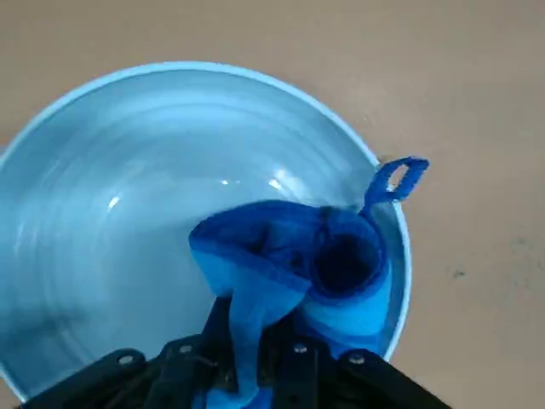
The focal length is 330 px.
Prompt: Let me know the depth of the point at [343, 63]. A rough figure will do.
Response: approx. 16 centimeters

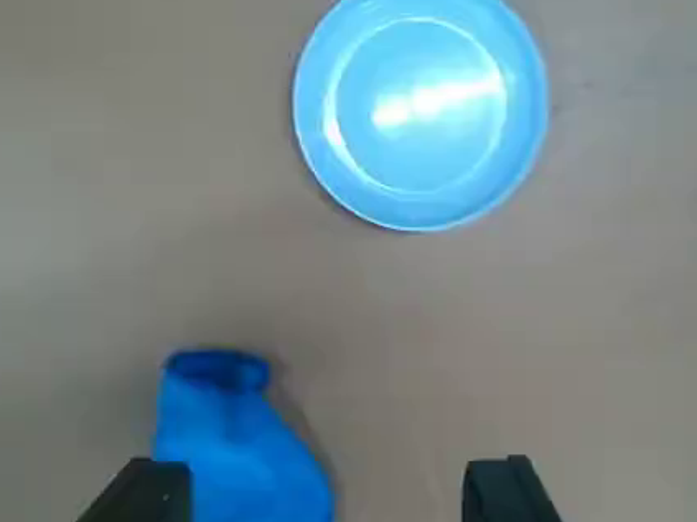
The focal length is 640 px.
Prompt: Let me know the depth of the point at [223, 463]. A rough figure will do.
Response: approx. 53 centimeters

